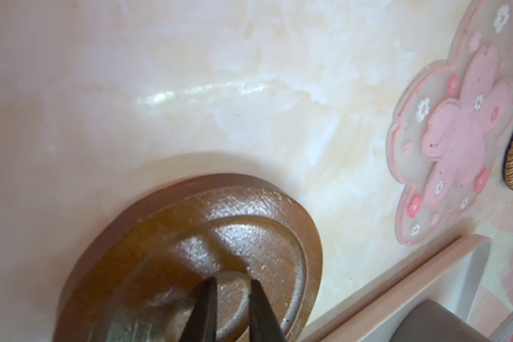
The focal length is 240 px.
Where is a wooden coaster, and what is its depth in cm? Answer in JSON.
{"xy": [220, 225], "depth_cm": 8.1}
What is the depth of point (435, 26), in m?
0.117
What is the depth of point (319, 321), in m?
0.149
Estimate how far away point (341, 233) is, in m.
0.132
